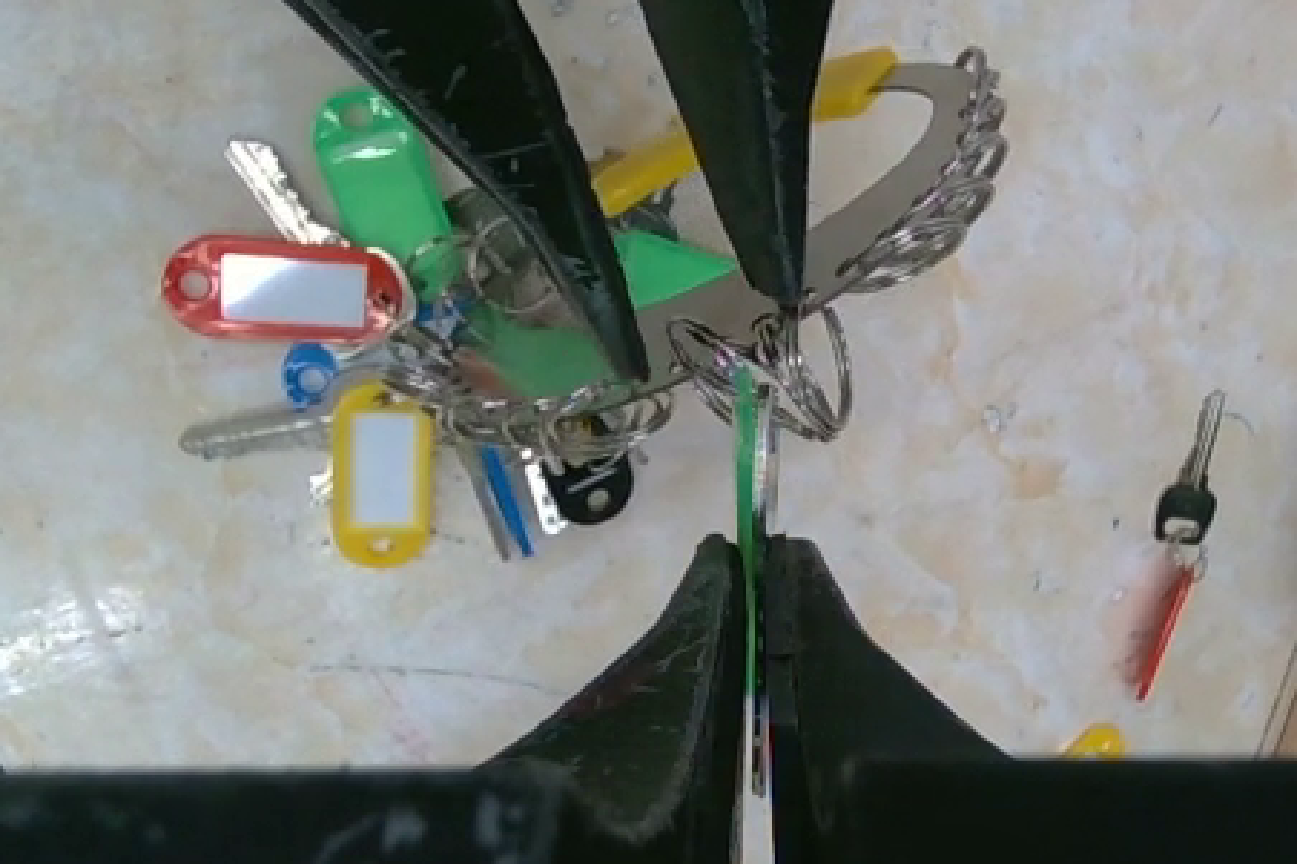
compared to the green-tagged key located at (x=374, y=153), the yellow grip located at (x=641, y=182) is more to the right in this shot.
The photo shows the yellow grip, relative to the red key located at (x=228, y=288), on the right.
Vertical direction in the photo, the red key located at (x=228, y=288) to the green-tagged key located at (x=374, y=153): up.
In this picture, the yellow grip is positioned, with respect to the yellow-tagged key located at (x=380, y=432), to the right.
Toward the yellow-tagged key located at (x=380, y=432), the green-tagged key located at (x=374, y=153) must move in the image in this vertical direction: down.
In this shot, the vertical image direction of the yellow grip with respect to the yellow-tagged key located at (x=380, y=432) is up.
